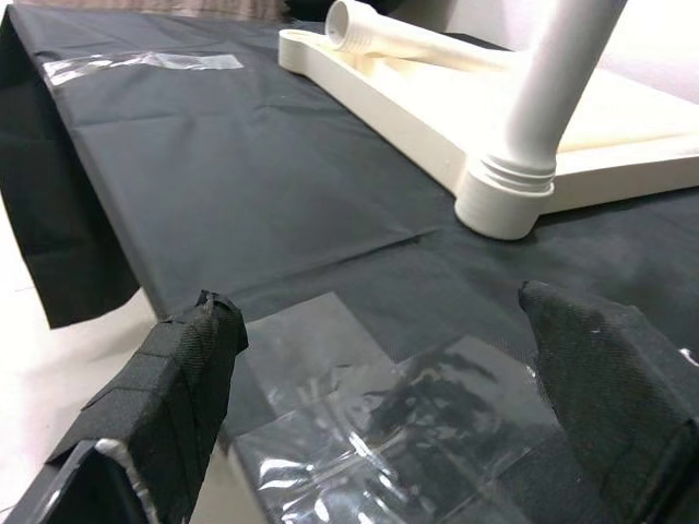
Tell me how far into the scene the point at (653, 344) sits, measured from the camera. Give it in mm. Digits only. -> 70
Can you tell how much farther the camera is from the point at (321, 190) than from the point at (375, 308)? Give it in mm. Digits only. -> 72
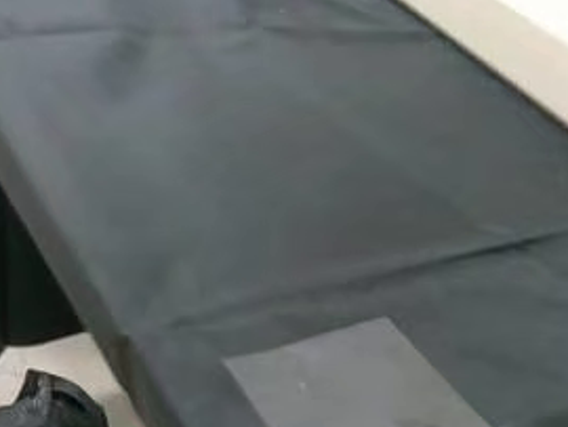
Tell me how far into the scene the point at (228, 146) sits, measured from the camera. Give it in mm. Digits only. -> 310
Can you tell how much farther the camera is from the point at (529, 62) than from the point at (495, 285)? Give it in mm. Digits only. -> 140
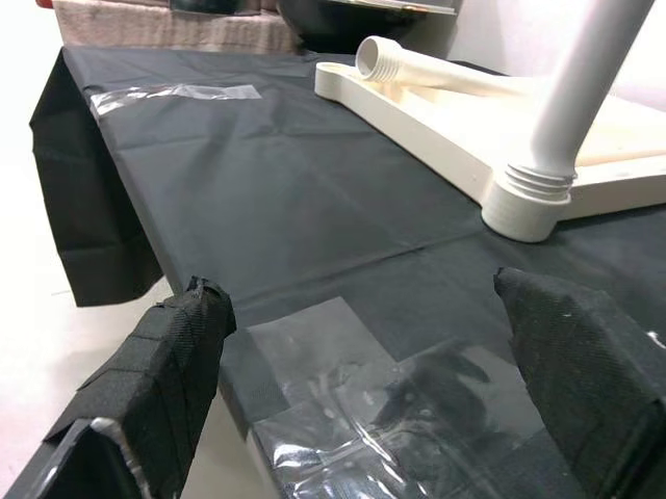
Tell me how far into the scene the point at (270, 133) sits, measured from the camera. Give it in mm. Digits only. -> 382
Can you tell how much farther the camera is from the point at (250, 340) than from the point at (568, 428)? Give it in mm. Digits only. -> 115
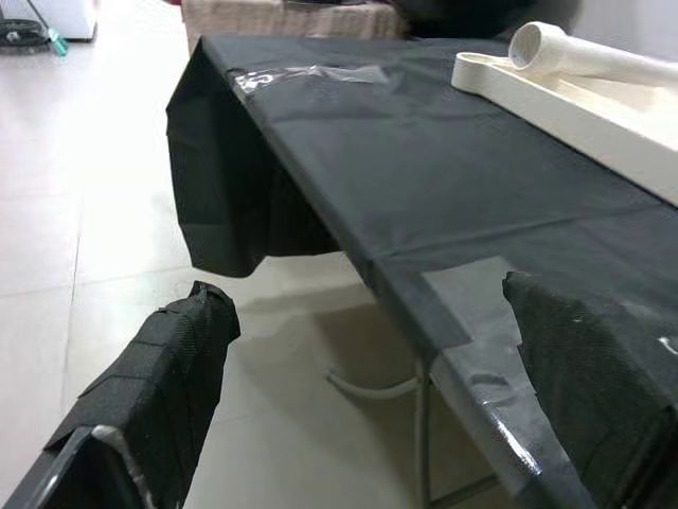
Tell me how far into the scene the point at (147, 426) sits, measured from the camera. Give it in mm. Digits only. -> 63
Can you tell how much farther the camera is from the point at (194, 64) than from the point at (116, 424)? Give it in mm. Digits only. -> 532
